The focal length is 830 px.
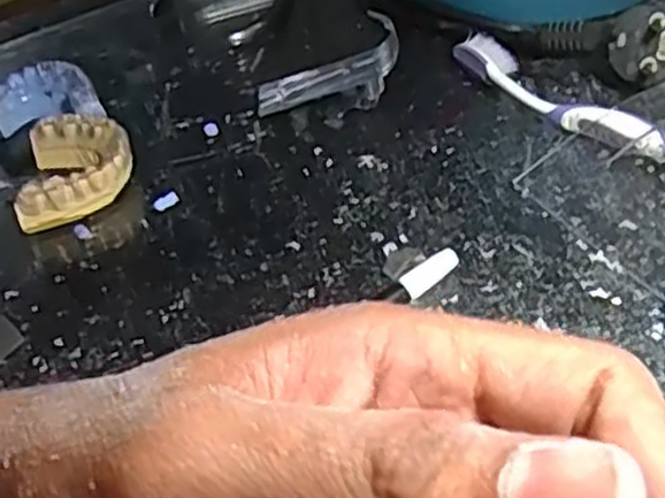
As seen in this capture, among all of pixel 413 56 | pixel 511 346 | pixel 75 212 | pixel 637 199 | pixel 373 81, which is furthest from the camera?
pixel 413 56

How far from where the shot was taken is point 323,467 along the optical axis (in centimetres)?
11.4

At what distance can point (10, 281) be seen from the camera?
0.320 meters

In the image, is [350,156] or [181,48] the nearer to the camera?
[350,156]

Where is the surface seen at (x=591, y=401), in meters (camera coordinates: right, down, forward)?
(0.047, 0.027, 0.147)

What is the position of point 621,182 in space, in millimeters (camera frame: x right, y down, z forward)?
(111, -26, 314)

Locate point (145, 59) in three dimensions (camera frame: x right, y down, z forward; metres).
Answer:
(-0.097, -0.099, 0.434)

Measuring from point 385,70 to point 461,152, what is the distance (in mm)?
56

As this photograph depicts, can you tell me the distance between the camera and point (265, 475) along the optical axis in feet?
0.385

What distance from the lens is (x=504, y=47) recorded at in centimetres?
38.9

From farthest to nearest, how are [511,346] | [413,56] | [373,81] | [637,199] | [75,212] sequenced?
[413,56]
[373,81]
[75,212]
[637,199]
[511,346]

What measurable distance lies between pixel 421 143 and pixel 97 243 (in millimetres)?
143

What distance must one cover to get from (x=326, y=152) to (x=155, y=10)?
16.5cm

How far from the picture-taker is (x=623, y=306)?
0.280 m

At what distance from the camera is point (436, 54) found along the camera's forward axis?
16.44 inches

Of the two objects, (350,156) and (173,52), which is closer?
(350,156)

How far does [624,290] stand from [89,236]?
0.672ft

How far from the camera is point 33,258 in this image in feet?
1.078

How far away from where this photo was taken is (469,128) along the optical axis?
0.362 metres

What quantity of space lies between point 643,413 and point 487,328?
0.104ft

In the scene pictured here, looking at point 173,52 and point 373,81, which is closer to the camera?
point 373,81

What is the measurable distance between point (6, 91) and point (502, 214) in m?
0.238

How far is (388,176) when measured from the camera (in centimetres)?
34.6
